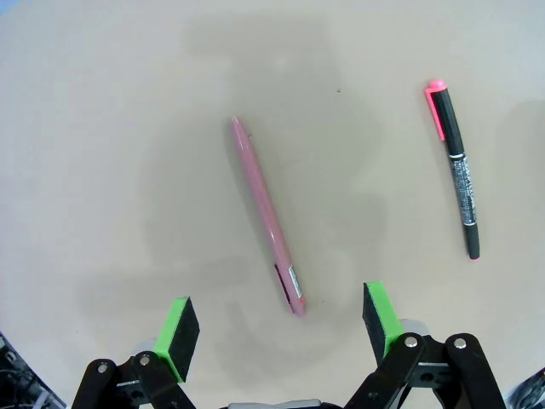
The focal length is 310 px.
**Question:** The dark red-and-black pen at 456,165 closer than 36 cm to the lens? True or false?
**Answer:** True

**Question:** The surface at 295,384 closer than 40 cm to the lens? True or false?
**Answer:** True

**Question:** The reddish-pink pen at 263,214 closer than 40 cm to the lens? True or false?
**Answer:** True

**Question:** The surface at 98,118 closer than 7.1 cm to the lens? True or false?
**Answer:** False

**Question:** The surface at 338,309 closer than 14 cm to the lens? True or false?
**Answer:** False

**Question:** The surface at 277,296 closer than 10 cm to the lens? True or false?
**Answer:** False

